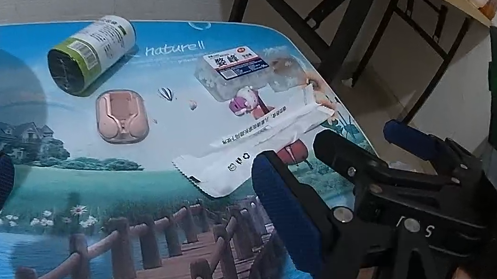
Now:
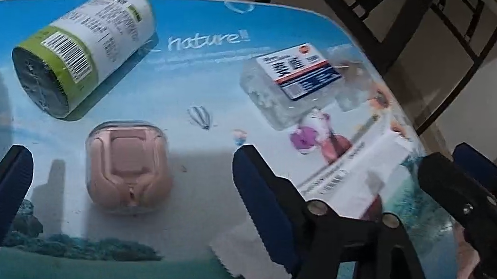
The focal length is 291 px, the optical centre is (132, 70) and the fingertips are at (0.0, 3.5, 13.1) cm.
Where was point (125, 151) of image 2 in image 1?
[118, 104]
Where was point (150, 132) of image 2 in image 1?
[133, 94]
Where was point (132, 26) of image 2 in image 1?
[121, 38]
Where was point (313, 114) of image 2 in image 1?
[244, 88]
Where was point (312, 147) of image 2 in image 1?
[242, 108]
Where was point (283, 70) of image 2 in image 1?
[221, 62]
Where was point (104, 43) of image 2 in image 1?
[104, 47]
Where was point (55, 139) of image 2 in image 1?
[74, 106]
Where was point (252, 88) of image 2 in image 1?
[202, 76]
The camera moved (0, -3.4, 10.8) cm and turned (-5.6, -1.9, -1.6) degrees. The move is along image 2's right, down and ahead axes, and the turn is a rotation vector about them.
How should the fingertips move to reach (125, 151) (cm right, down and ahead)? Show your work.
In image 1: (118, 104)
Lens distortion: small
Without the rotation = (118, 104) rotated by (5.6, 1.9, 1.6) degrees = (127, 75)
Parallax in y = 75 - 151 = -76 px
Pixels from centre = 75 - 70 = 5 px
Depth = (focal length * move down - pixels from centre * move ahead) / parallax = (291 * (-3.4) - 5 * 10.8) / (-76) = (-989.4 - 54) / (-76) = -1043.4 / (-76) = 13.7 cm
Right of the camera: about -0.4 cm
Down from the camera: about 4.0 cm
Offset = (right, down, depth) - fingertips = (-0.4, 4.0, 13.7) - (0.0, 3.5, 13.1) = (-0.4, 0.5, 0.6) cm
Would the fingertips close on that exact spot? maybe
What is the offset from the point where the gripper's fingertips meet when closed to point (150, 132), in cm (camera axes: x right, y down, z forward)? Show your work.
In image 1: (133, 94)
Lens distortion: small
Without the rotation = (133, 94) rotated by (5.6, 1.9, 1.6) degrees = (142, 66)
Parallax in y = 66 - 132 = -66 px
Pixels from centre = 66 - 70 = -4 px
Depth = (focal length * move down - pixels from centre * move ahead) / parallax = (291 * (-3.4) - (-4) * 10.8) / (-66) = (-989.4 - (-43.2)) / (-66) = -946.2 / (-66) = 14.3 cm
Right of the camera = (x - centre x) * depth / focal length = (150 - 132) * 14.3 / 291 = 0.9 cm
Down from the camera = (y - centre y) * depth / focal length = (132 - 70) * 14.3 / 291 = 3.0 cm
Offset = (right, down, depth) - fingertips = (0.9, 3.0, 14.3) - (0.0, 3.5, 13.1) = (0.9, -0.5, 1.2) cm
Would the fingertips close on that exact spot? maybe
